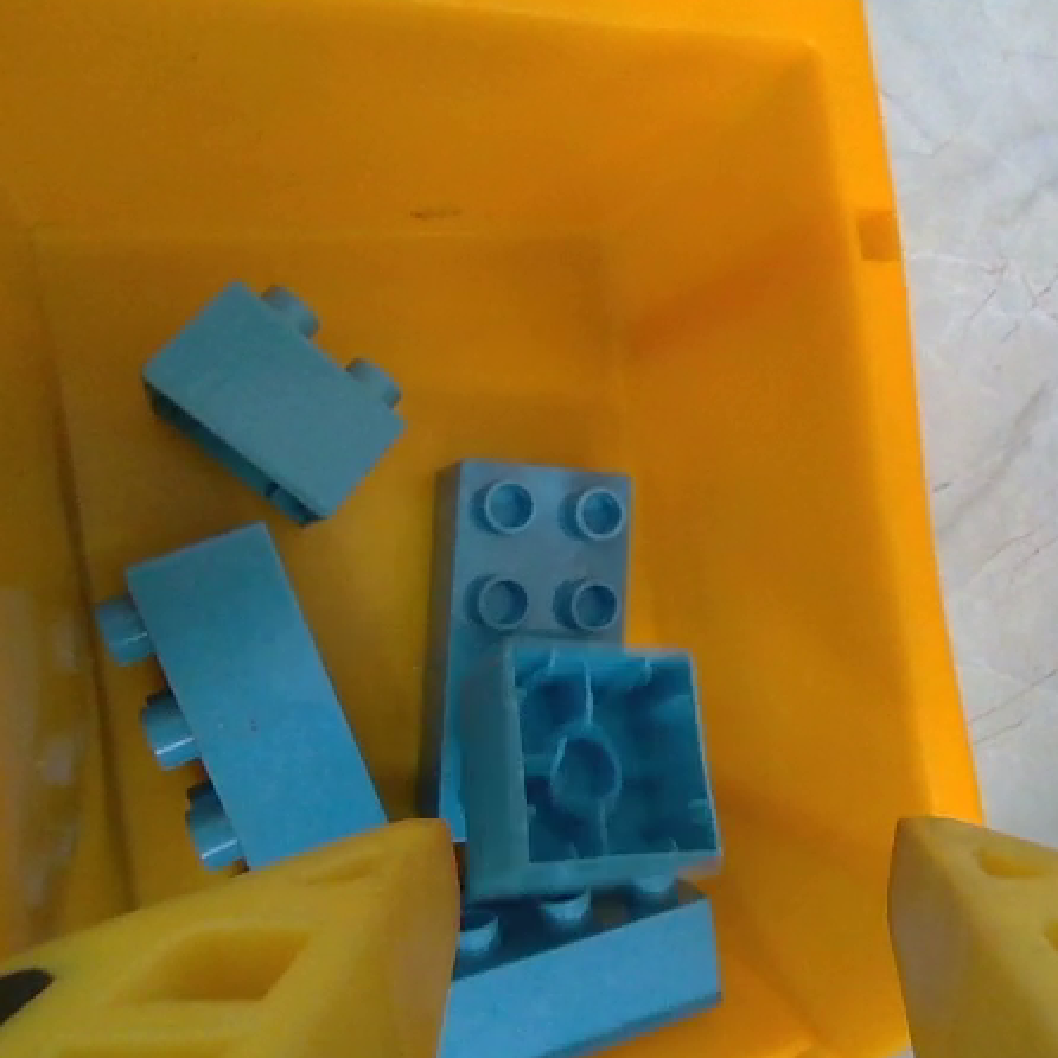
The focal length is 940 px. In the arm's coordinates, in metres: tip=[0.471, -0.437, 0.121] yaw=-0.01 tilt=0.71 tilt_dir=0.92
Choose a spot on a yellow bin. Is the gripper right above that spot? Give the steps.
Yellow bin: at (893, 489)
Where the gripper would land: (515, 785)
Error right in the image ≈ 0.040 m
Error up in the image ≈ 0.041 m
Image right, in the arm's axes = (cos(yaw), sin(yaw)) = (cos(-0.01), sin(-0.01)) = (1.000, -0.010)
Image up, in the arm's axes = (-sin(yaw), cos(yaw)) = (0.010, 1.000)
Move = error right × image right + error up × image up = 0.040 × (1.000, -0.010) + 0.041 × (0.010, 1.000) = (0.040, 0.041) m
Goal = tip + move = (0.471, -0.437) + (0.040, 0.041) = (0.511, -0.396) m
Length of the move = √(0.040² + 0.041²) = 0.057 m
Lined up (within 0.02 m)? 0.057 ≥ 0.02, so no
